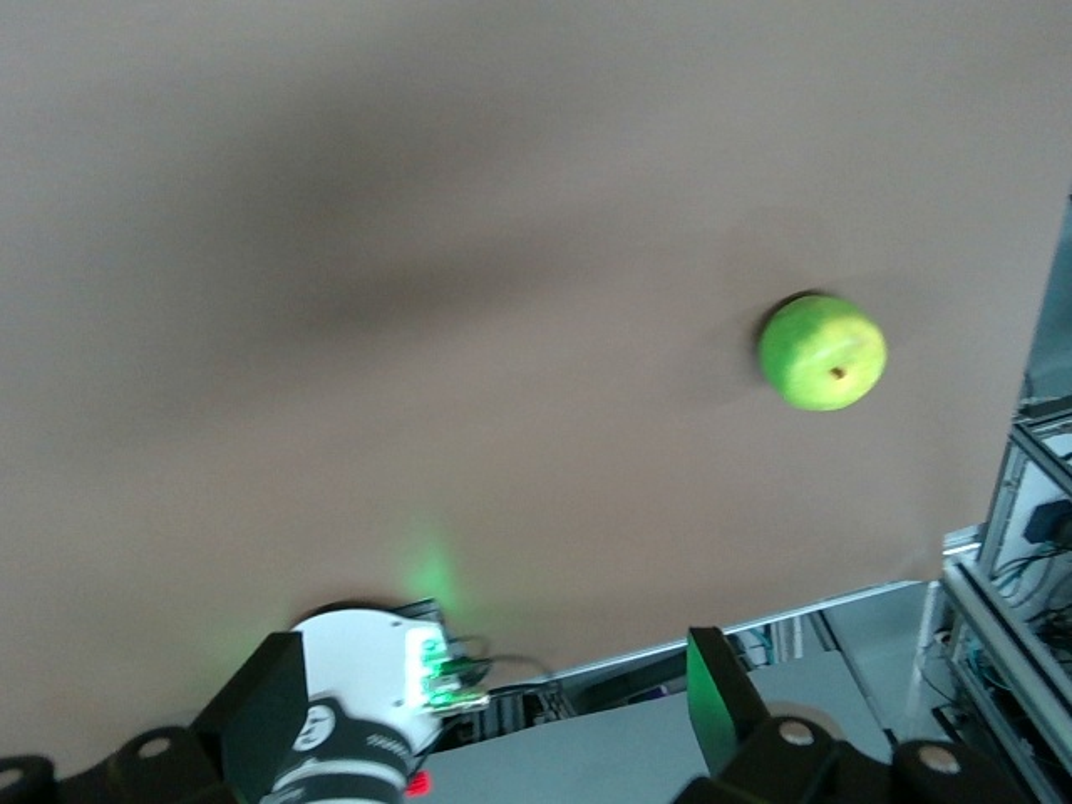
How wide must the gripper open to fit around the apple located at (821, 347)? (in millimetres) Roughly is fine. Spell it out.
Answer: eighty-seven millimetres
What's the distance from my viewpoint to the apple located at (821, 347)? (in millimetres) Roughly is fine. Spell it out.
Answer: four hundred forty-one millimetres
